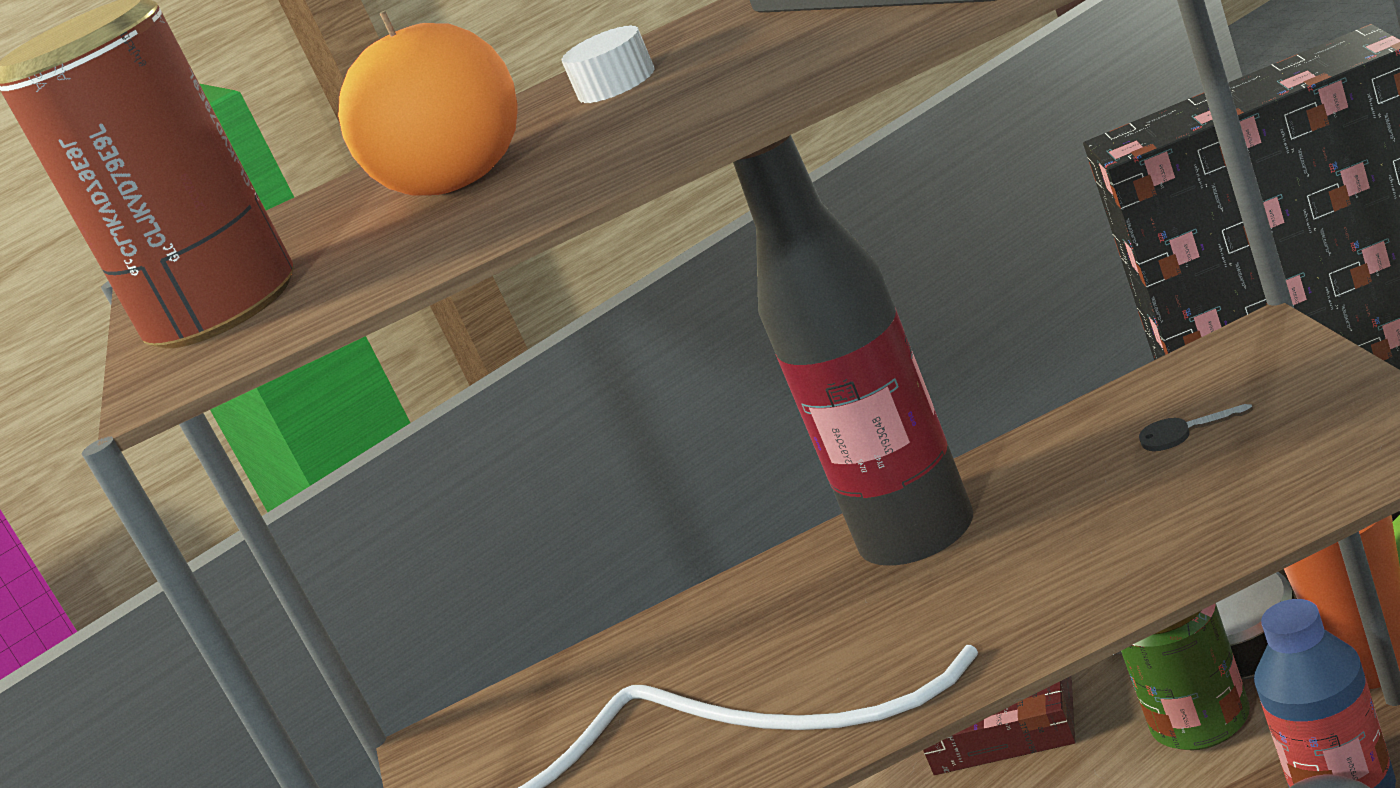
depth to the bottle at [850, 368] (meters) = 0.914
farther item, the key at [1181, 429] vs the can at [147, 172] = key
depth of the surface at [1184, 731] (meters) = 1.179
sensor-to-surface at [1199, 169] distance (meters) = 1.195
